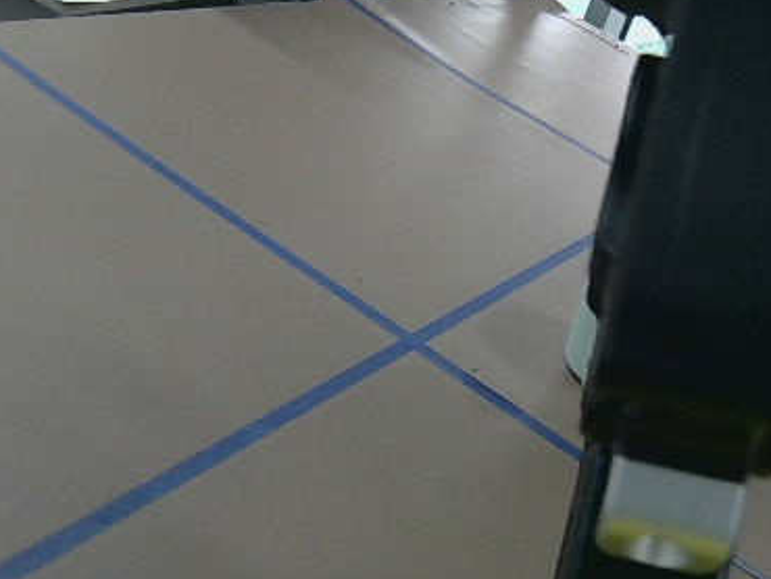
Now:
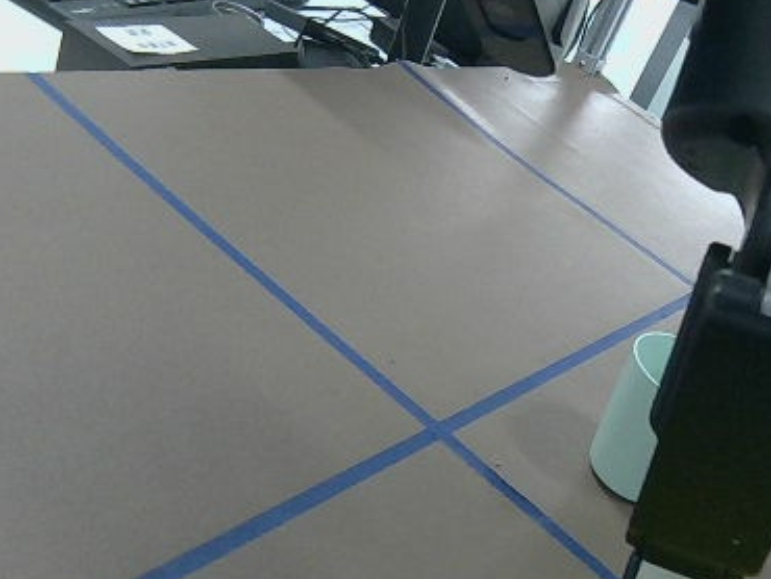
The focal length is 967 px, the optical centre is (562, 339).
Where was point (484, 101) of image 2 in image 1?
[431, 27]
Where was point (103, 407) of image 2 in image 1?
[71, 340]
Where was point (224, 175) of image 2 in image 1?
[170, 114]
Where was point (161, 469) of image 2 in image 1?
[137, 394]
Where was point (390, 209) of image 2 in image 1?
[344, 136]
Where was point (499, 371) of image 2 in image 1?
[467, 283]
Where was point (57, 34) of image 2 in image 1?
out of view
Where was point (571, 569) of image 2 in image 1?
[556, 461]
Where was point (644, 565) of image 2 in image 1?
moved
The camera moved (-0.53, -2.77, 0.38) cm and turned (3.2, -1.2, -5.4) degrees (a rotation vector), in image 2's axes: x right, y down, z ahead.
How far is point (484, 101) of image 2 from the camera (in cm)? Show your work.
Match in image 1: (431, 27)
Lens distortion: small
Without the rotation = (431, 27) rotated by (-3.2, 1.2, 5.4) degrees = (480, 76)
Disparity in y = 76 - 101 = -25 px
Pixels from centre = 76 - 339 = -263 px
Depth = (focal length · move down - pixels from centre · move ahead) / disparity = (967 · (-2.77) - (-263) · 0.38) / (-25) = (-2678.59 - (-99.94)) / (-25) = -2578.65 / (-25) = 103.1 cm
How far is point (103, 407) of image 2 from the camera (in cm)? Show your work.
Match in image 1: (71, 340)
Lens distortion: small
Without the rotation = (71, 340) rotated by (-3.2, 1.2, 5.4) degrees = (96, 349)
Disparity in y = 349 - 407 = -58 px
Pixels from centre = 349 - 339 = 10 px
Depth = (focal length · move down - pixels from centre · move ahead) / disparity = (967 · (-2.77) - 10 · 0.38) / (-58) = (-2678.59 - 3.8) / (-58) = -2682.39 / (-58) = 46.2 cm
